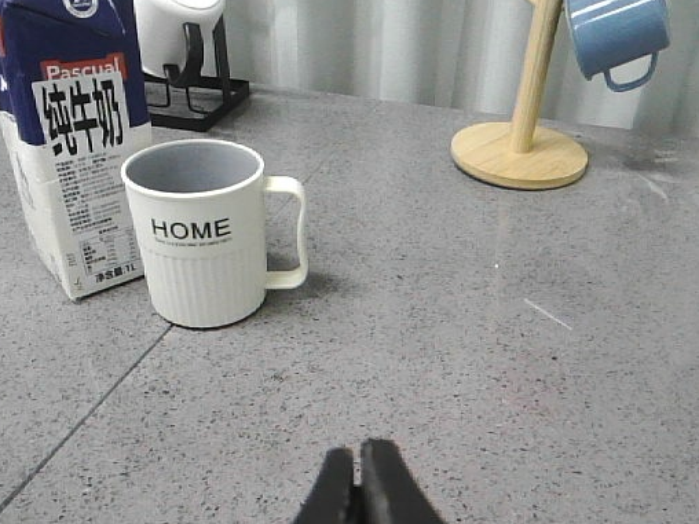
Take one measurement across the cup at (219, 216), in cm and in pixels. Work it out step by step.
Physical size: about 11.7 cm
Edges: (202, 139), (243, 317)
Size in the image = sqrt((243 - 202)^2 + (317 - 139)^2) = 183 px
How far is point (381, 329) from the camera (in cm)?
43.6
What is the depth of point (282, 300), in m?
0.460
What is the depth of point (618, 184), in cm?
61.5
